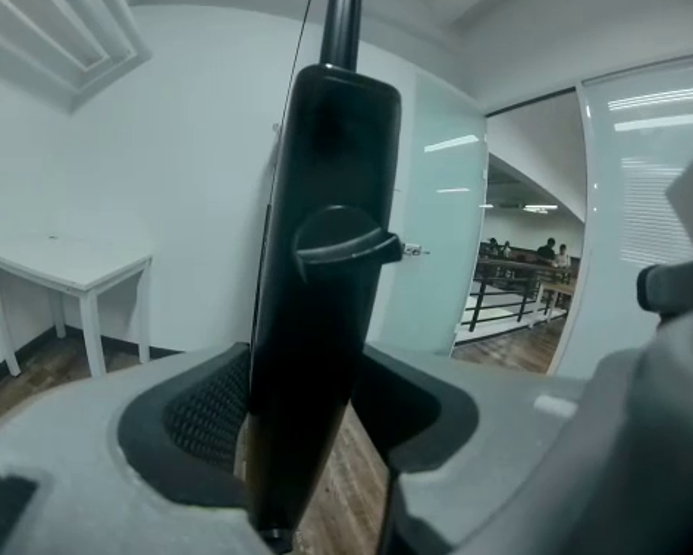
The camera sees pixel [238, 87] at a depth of 92 centimeters.
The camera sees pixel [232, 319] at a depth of 132 centimeters.
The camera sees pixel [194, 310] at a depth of 121 centimeters.
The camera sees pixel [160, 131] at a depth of 82 centimeters.
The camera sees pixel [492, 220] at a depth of 293 centimeters.
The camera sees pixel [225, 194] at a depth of 109 centimeters.
